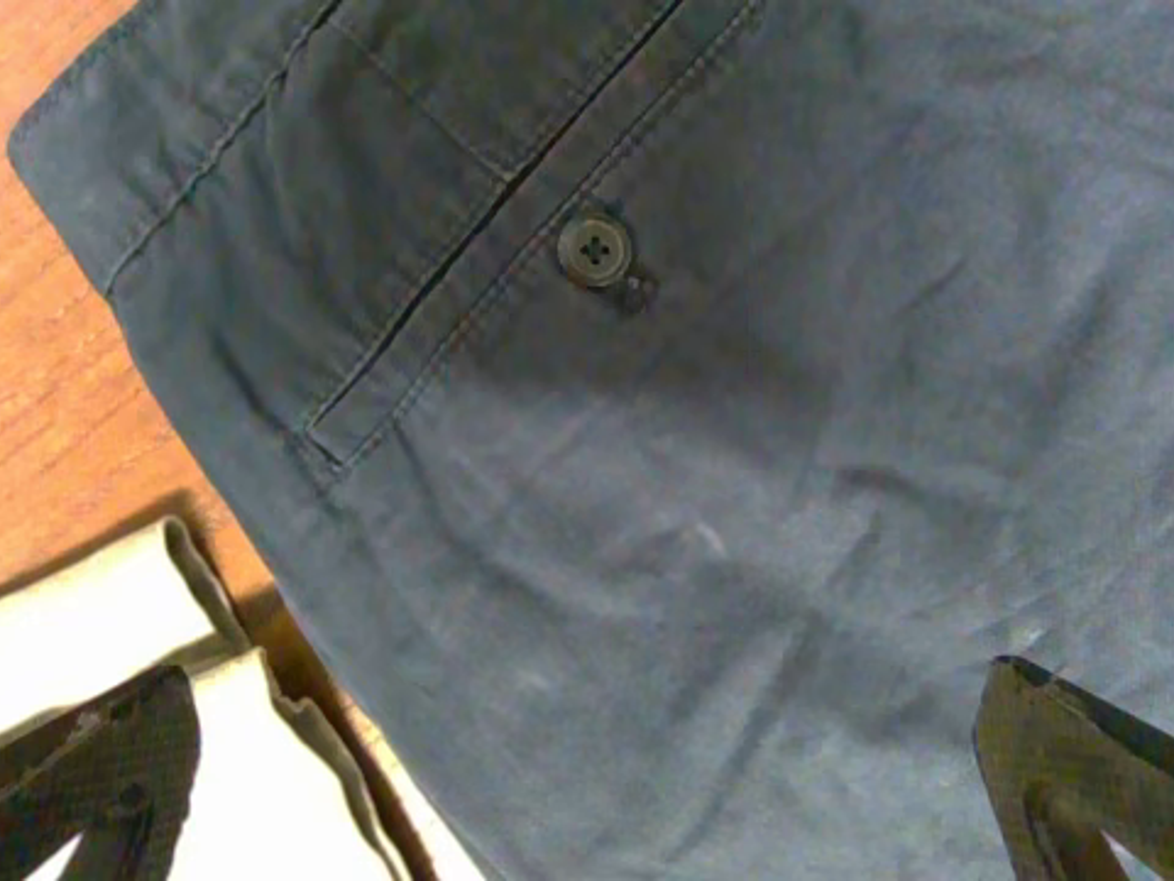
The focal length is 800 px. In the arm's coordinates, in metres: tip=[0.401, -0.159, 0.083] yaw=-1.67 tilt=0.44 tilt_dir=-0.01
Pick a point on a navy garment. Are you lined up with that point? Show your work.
Navy garment: at (671, 527)
Going straight down, the gripper lands at: (595, 607)
Offset right in the image ~ 0.015 m
Offset up in the image ~ 0.017 m
Image right, in the arm's axes = (cos(yaw), sin(yaw)) = (cos(-1.67), sin(-1.67)) = (-0.099, -0.995)
Image up, in the arm's axes = (-sin(yaw), cos(yaw)) = (0.995, -0.099)
Move = offset right * image right + offset up * image up = 0.015 * (-0.099, -0.995) + 0.017 * (0.995, -0.099) = (0.015, -0.017) m
New position = tip + move = (0.401, -0.159) + (0.015, -0.017) = (0.416, -0.176) m
Distance to move = sqrt(0.015**2 + (-0.017)**2) = 0.023 m
Lined up (within 0.02 m)? 0.023 >= 0.02, so no
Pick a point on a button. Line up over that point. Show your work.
Button: at (595, 236)
Going straight down, the gripper lands at: (595, 607)
Offset right in the image ~ -0.001 m
Offset up in the image ~ 0.077 m
Image right, in the arm's axes = (cos(yaw), sin(yaw)) = (cos(-1.67), sin(-1.67)) = (-0.099, -0.995)
Image up, in the arm's axes = (-sin(yaw), cos(yaw)) = (0.995, -0.099)
Move = offset right * image right + offset up * image up = -0.001 * (-0.099, -0.995) + 0.077 * (0.995, -0.099) = (0.077, -0.007) m
New position = tip + move = (0.401, -0.159) + (0.077, -0.007) = (0.478, -0.166) m
Distance to move = sqrt(0.077**2 + (-0.007)**2) = 0.077 m
Lined up to begin with (within 0.02 m)? 0.077 >= 0.02, so no
